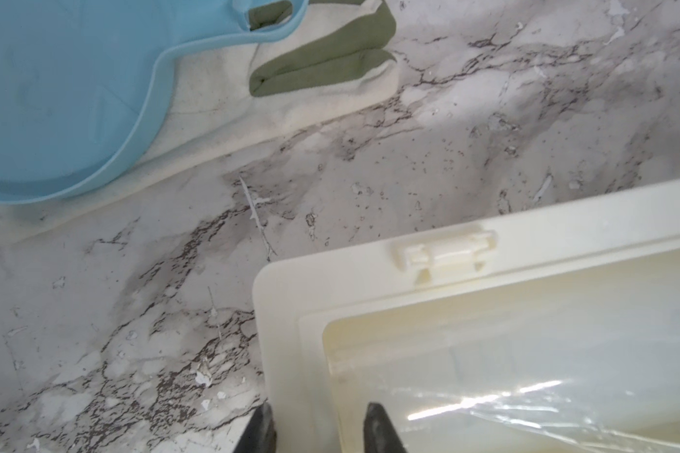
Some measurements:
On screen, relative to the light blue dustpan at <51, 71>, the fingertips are lower.
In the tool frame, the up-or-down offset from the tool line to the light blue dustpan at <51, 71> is 8 cm up.
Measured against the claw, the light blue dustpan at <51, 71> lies left.
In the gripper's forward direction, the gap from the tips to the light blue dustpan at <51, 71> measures 14 cm.
